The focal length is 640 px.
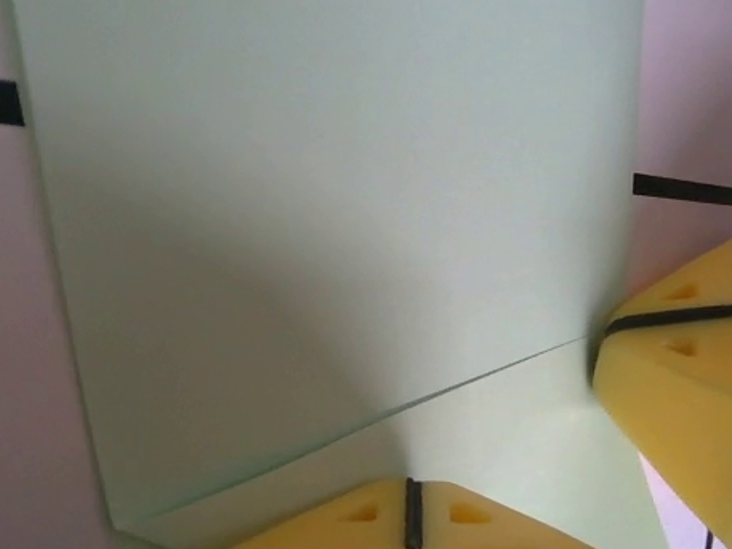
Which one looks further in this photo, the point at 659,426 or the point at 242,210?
the point at 659,426

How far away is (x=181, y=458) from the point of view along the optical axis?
2.91 inches

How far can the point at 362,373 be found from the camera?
8.6 cm

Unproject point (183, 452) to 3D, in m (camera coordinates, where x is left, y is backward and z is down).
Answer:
(0.021, -0.074, 0.020)

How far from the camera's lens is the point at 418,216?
8.8 centimetres

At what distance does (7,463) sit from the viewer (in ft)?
0.211

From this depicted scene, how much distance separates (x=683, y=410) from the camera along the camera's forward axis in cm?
9.7

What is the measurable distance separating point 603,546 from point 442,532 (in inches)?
2.86

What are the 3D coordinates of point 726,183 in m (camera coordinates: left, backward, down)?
(-0.080, -0.135, -0.020)

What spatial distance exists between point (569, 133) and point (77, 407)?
0.082 meters

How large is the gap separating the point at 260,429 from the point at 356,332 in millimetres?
17

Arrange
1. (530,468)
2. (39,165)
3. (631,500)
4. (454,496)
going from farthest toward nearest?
(631,500) → (530,468) → (454,496) → (39,165)

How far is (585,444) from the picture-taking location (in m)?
0.119

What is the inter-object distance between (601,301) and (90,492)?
0.088m

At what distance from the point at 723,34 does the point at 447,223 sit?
8.2cm

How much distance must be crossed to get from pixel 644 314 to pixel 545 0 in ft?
0.182

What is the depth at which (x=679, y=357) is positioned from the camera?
9.9cm

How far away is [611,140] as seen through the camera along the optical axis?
109 mm

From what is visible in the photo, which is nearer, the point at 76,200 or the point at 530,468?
the point at 76,200

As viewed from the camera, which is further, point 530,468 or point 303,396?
point 530,468

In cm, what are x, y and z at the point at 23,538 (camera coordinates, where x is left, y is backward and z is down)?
(3.5, -6.6, 2.7)

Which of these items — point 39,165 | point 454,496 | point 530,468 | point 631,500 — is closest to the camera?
point 39,165

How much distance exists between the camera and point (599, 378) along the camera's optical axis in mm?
114
